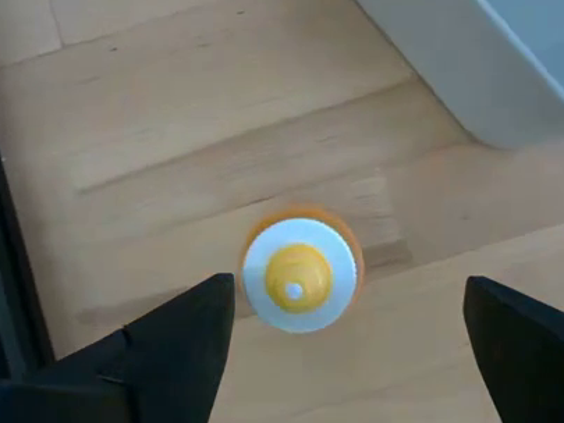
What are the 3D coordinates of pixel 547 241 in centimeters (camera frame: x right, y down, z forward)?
(11.8, 1.3, 19.3)

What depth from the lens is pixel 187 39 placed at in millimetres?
208

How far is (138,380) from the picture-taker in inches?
2.41

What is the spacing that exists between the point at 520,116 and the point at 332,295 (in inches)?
3.72

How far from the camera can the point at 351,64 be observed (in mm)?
203

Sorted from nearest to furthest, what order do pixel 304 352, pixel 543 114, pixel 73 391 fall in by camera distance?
pixel 73 391 < pixel 543 114 < pixel 304 352

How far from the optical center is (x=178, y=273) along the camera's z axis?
20.4cm

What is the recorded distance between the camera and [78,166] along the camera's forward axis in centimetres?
20.9

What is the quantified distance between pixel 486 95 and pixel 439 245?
0.070 meters

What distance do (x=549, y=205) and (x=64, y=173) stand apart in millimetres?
219

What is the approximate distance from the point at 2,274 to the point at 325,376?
14.3cm

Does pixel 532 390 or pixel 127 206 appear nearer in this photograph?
pixel 532 390

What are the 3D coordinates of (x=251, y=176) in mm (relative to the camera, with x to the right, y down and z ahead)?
(-13, -16, 204)

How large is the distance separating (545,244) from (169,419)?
183 millimetres

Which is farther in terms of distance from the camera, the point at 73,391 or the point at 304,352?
the point at 304,352

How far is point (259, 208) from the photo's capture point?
0.665ft

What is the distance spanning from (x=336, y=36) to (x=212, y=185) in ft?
0.288

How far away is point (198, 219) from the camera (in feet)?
0.671

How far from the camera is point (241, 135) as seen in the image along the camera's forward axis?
8.06 inches

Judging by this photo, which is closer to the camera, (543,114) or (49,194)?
(543,114)

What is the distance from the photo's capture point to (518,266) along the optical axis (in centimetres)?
19.4

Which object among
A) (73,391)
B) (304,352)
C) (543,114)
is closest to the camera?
(73,391)

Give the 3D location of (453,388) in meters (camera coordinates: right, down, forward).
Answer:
(0.076, 0.078, 0.193)
